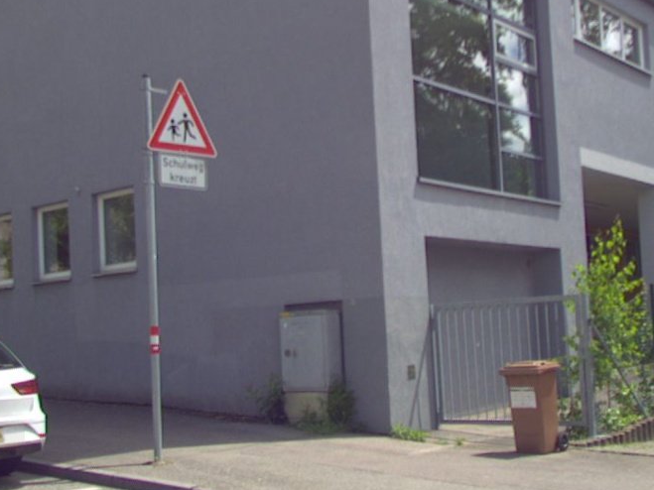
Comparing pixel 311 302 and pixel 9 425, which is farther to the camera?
pixel 311 302

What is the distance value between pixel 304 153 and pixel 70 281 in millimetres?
4993

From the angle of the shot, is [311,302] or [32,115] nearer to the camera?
[311,302]

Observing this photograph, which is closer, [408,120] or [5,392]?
[5,392]

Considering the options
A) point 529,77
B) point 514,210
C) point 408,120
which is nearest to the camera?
point 408,120

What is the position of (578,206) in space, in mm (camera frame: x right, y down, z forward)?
(3996, -574, 16076)

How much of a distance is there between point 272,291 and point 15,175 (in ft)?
20.0

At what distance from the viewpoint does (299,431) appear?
1128 cm

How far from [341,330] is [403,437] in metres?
1.65

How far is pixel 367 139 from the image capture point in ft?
38.9

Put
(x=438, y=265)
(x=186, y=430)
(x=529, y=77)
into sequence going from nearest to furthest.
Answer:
(x=186, y=430) → (x=438, y=265) → (x=529, y=77)

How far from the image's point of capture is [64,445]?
10.3 meters

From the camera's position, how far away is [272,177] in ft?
42.1

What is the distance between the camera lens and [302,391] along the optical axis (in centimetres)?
1212

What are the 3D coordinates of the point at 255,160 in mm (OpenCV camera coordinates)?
(-944, -1071, 13006)

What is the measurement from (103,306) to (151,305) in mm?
1102

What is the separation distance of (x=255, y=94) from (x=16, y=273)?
19.1ft

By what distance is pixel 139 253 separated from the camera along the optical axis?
14331 millimetres

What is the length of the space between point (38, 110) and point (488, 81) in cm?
748

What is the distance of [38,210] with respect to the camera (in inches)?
637

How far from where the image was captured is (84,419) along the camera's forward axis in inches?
498

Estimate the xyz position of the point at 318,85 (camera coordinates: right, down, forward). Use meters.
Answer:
(-0.12, -1.91, 12.38)

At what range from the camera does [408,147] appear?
40.4 feet
